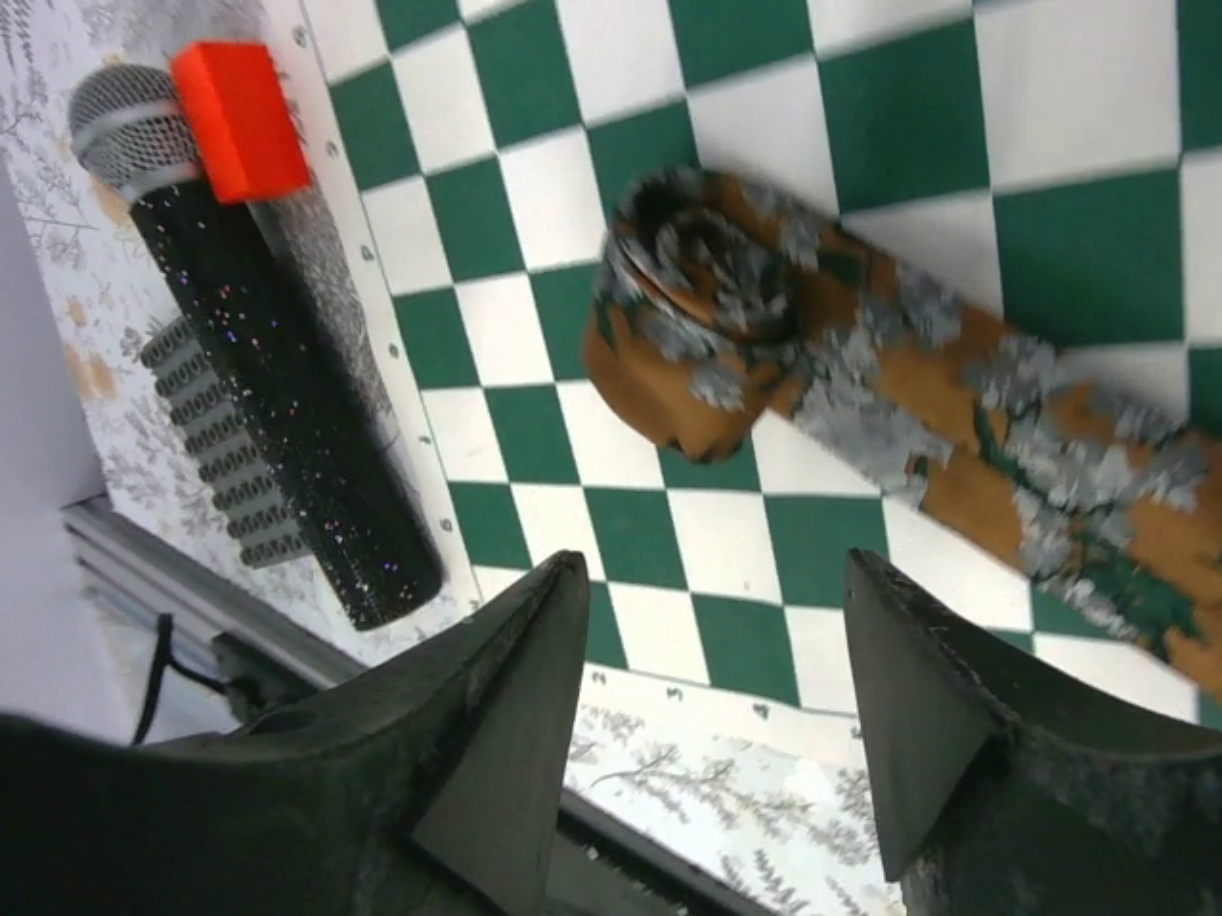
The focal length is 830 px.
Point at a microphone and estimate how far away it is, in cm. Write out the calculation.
Position in the image: (280, 373)
Edges: (99, 71), (414, 609)
Size in the image = sqrt((414 - 99)**2 + (609 - 71)**2) = 623 px
Physical size ~ 22.8 cm
Depth = focal length * physical size / size in the image = 830 * 22.8 / 623 = 30.4 cm
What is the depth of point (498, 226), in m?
0.266
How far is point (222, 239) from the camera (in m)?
0.311
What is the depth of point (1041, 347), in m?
0.177
